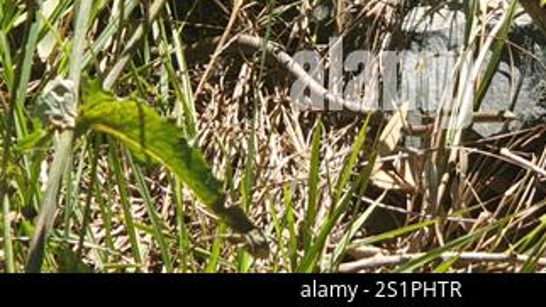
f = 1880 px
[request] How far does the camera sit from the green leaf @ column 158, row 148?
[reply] I'd estimate 0.90 m.
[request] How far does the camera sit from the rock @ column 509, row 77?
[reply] I'd estimate 1.40 m.
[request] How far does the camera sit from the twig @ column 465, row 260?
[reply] I'd estimate 1.21 m.
